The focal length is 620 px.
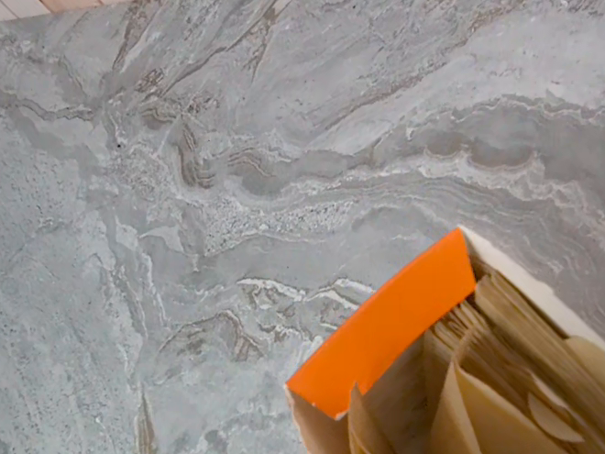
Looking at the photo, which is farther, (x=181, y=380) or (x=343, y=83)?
(x=343, y=83)

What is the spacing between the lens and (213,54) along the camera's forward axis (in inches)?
16.35

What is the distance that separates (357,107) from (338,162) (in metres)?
0.031

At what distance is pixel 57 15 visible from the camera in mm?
548

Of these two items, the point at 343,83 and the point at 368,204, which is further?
the point at 343,83

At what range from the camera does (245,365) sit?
294 millimetres

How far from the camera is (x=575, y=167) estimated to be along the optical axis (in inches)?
10.04

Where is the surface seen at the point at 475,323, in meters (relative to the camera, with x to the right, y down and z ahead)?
(0.040, 0.022, 0.140)

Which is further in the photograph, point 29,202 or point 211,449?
point 29,202

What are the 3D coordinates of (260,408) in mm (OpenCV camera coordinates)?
(-19, 80, 278)

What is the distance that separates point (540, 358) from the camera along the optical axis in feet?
0.428

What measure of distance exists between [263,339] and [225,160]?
11.3cm

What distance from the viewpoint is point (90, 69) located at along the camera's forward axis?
48.3 centimetres

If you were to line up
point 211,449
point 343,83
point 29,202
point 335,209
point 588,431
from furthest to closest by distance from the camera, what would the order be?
1. point 29,202
2. point 343,83
3. point 335,209
4. point 211,449
5. point 588,431

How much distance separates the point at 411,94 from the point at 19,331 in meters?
0.272

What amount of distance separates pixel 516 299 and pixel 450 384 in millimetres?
24

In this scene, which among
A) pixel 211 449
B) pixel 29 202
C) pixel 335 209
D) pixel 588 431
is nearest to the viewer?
pixel 588 431

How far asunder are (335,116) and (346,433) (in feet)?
0.736

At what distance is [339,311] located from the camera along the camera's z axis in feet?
0.918

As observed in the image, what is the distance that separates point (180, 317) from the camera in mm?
328

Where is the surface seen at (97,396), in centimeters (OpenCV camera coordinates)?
(-11.1, 8.8, 33.2)

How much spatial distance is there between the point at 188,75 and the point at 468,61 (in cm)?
19.1

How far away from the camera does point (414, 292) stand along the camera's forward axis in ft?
0.459
